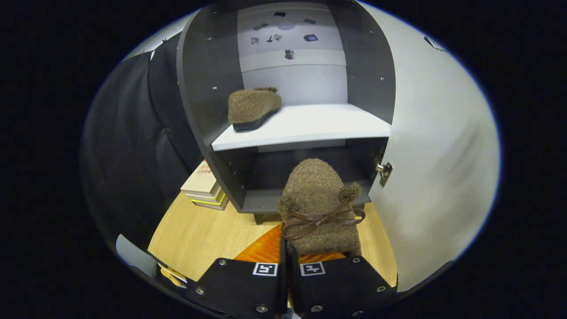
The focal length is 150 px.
Of the spot at pixel (394, 88) and the spot at pixel (273, 158), the one nearer the lens is the spot at pixel (394, 88).
Going straight from the spot at pixel (394, 88) to the spot at pixel (273, 158) covers 17 in.
From where the picture was taken, the spot at pixel (272, 122) is about 11 in away.
Of the spot at pixel (173, 202) and the spot at pixel (287, 260), the camera is closer to the spot at pixel (287, 260).
As for the spot at pixel (371, 87) and the spot at pixel (313, 80), the farther away is the spot at pixel (313, 80).
